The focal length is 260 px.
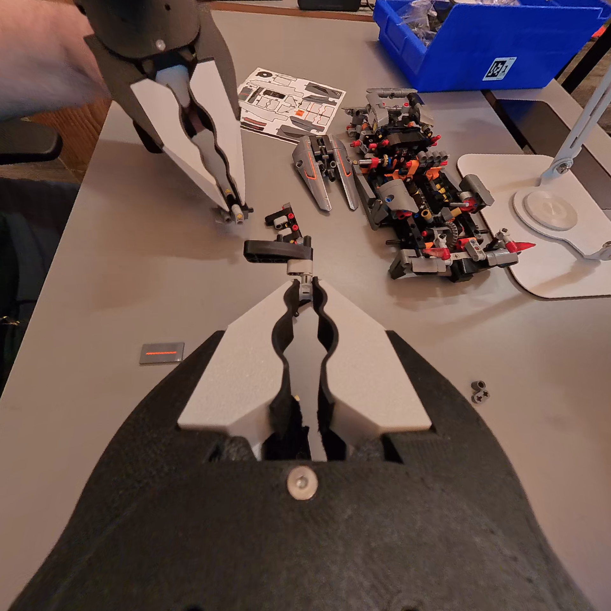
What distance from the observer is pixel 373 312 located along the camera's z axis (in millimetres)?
244

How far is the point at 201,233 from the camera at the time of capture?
268 mm

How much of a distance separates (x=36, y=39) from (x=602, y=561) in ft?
1.966

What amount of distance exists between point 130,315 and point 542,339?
0.381m

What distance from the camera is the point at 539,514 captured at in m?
0.184

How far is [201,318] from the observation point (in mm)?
227

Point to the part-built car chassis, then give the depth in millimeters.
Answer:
(439,211), 274 millimeters

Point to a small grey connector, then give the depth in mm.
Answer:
(480,391), 215 mm

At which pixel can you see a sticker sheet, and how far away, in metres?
[291,102], 0.383 metres

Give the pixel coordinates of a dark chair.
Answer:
[30,145]

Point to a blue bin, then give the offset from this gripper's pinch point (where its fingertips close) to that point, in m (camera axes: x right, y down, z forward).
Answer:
(489, 43), offset (0.271, -0.371, 0.225)

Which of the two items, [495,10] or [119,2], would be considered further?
[495,10]

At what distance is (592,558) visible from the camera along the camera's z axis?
176mm

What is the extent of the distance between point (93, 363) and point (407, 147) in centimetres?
38.5

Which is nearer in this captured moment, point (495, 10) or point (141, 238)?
point (141, 238)

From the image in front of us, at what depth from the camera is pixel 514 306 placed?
26.0 cm

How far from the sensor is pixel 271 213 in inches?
11.31

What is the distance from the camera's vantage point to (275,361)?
8.1cm

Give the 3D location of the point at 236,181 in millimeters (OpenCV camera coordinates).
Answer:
(-60, -108, 223)

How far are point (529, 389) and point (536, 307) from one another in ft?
0.295

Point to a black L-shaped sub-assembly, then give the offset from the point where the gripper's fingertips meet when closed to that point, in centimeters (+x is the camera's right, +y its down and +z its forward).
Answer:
[277, 252], offset (-1.6, -1.4, -1.0)

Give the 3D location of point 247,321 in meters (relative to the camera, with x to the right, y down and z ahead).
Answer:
(-0.022, 0.006, 0.098)

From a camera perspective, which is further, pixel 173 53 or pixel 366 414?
pixel 173 53
